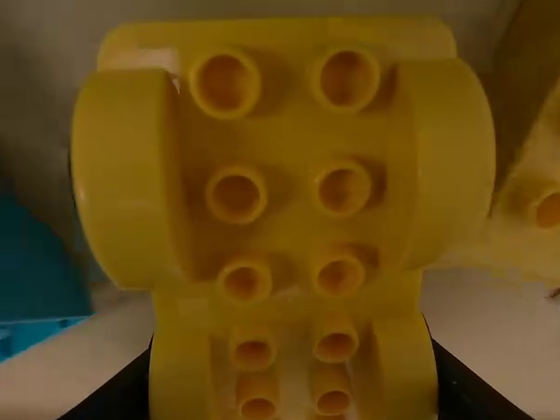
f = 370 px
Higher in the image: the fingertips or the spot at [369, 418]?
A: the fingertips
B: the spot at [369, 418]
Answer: A
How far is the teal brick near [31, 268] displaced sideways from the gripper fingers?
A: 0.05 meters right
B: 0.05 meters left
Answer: B
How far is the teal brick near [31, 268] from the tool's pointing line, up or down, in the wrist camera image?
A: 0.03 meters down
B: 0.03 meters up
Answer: B
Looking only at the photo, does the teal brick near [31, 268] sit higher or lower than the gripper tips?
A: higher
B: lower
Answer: A
